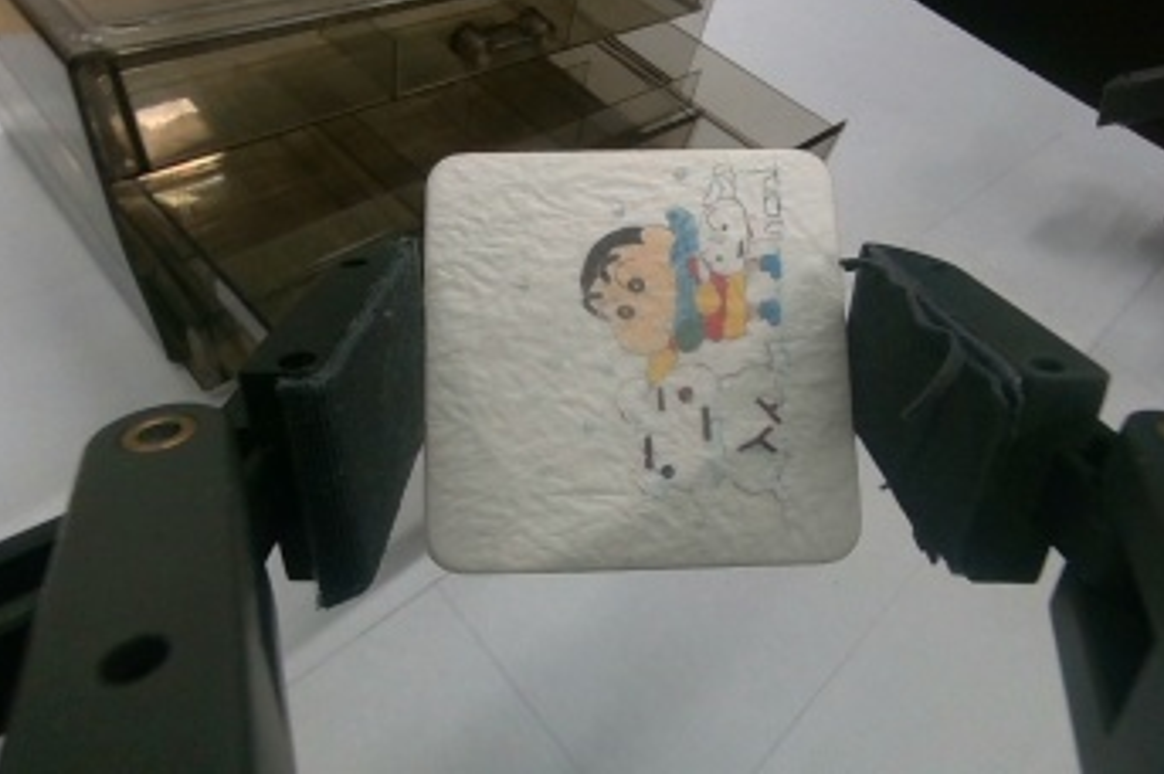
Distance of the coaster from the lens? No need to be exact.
about 4 inches
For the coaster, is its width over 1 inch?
yes
